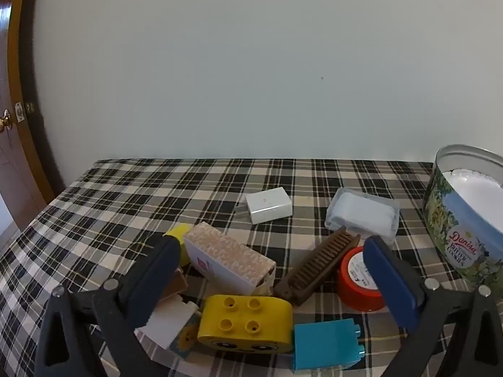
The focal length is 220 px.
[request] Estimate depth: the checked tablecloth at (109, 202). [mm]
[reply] About 281 mm.
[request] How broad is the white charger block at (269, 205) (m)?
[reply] I'd say 0.050 m.
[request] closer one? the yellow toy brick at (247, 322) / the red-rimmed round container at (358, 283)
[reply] The yellow toy brick, by the look of it.
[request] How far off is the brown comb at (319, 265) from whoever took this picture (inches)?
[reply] Approximately 6.8 in.
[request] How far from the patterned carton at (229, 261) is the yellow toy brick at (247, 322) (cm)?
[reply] Estimated: 5.0 cm.
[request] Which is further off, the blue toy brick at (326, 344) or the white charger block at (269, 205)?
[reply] The white charger block.
